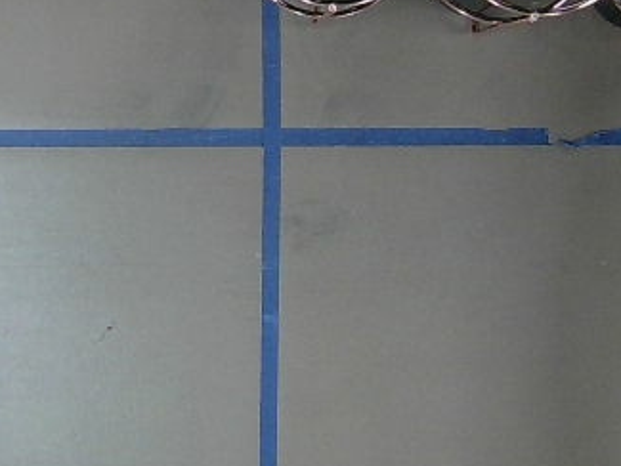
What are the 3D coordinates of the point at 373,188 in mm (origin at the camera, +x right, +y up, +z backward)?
(35, 25, -499)

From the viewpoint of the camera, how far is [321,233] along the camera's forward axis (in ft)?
1.644

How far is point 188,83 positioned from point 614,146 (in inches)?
9.40

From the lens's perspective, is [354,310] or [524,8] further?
[354,310]

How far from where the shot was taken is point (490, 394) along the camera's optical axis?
0.521m

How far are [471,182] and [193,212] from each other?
0.156 meters

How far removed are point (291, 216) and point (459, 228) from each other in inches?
3.73

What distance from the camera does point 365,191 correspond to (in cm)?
49.9

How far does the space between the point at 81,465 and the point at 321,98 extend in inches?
10.03

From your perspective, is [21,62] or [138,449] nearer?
[21,62]

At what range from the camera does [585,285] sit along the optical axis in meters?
0.514

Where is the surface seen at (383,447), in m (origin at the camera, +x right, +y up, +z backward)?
(0.042, -0.125, -0.523)

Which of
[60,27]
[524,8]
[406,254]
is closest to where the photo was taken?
[524,8]

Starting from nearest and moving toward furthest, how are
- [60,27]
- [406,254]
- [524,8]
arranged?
[524,8] < [60,27] < [406,254]

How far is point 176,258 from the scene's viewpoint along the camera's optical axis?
0.499 m

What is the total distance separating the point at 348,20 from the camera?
48.4 centimetres

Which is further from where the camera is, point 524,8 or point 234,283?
point 234,283

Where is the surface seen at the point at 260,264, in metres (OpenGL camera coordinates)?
(-0.028, -0.018, -0.502)

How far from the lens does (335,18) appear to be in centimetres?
48.3

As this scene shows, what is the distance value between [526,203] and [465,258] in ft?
0.150

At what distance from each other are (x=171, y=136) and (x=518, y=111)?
19.3cm

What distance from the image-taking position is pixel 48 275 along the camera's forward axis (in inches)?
19.52

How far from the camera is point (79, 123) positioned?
0.484m
